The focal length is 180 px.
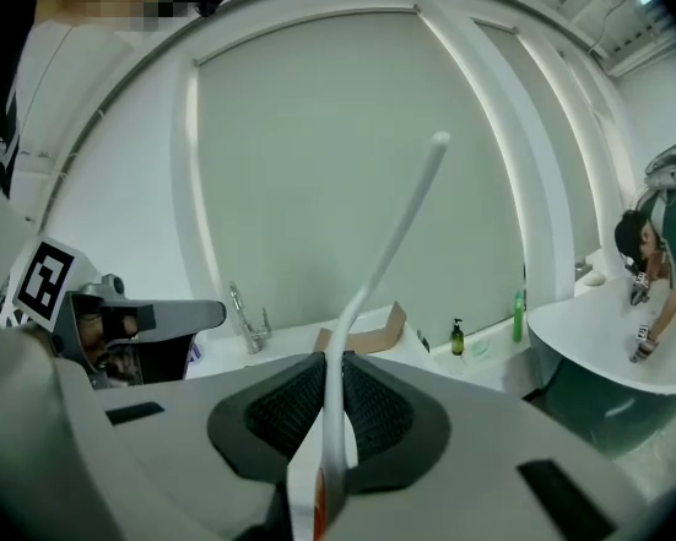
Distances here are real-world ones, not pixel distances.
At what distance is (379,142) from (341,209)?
34.8 cm

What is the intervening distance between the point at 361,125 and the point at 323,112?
19.0 cm

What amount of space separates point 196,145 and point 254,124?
13.56 inches

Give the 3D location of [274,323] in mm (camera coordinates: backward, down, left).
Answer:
(-837, 251, 299)

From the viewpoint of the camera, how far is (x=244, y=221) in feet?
2.52

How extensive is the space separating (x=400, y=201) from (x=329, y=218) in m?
0.32

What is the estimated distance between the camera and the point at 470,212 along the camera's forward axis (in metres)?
0.72

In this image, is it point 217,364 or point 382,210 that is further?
point 382,210

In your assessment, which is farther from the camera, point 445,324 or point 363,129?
point 445,324

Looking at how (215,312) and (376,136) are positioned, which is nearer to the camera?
(215,312)

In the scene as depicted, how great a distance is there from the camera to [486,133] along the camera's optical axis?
638 millimetres

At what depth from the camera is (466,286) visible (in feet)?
2.57

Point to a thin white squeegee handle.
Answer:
(389, 257)

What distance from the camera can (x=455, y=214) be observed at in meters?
0.73

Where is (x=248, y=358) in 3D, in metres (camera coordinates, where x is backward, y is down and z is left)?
(-0.558, 0.299, 0.297)

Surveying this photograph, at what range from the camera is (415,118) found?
0.66 meters

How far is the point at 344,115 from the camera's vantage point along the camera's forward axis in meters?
0.68

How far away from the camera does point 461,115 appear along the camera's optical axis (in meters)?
0.64
